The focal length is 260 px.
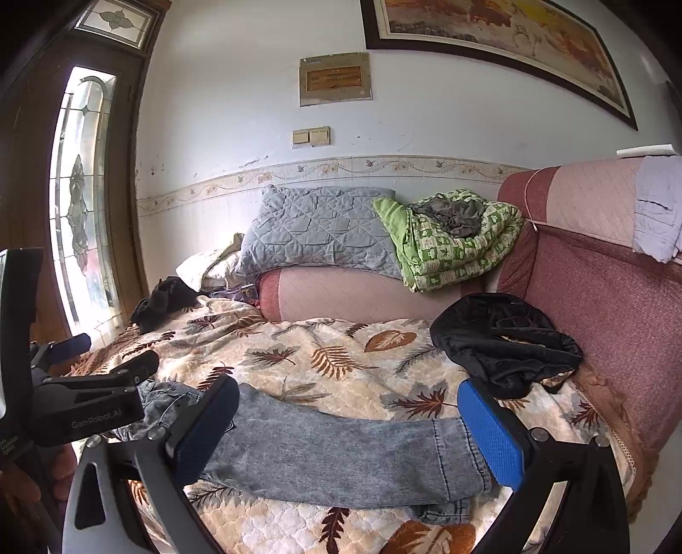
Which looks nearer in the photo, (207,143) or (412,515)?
(412,515)

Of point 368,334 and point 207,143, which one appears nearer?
point 368,334

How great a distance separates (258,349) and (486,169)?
45.57 inches

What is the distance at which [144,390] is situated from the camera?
40.5 centimetres

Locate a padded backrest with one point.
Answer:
(605, 298)

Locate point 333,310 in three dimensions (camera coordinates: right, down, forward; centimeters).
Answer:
(-4.0, 3.1, 87.8)

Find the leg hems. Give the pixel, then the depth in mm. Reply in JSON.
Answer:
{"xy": [456, 460], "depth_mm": 301}

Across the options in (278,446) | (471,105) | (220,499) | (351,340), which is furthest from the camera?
(471,105)

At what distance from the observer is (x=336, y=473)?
1.007 feet

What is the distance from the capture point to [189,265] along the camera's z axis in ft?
3.099

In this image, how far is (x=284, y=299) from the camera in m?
0.899

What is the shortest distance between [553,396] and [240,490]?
1.959 ft

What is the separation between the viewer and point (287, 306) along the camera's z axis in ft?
2.946

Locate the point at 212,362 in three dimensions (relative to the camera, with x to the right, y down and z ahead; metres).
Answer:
(-0.348, 0.161, 0.610)

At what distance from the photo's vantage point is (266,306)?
92.2 centimetres

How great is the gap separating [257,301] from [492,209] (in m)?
0.897

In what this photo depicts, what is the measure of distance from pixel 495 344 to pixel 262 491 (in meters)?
0.548

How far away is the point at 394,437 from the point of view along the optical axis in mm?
363

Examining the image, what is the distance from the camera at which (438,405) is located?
45.1 centimetres
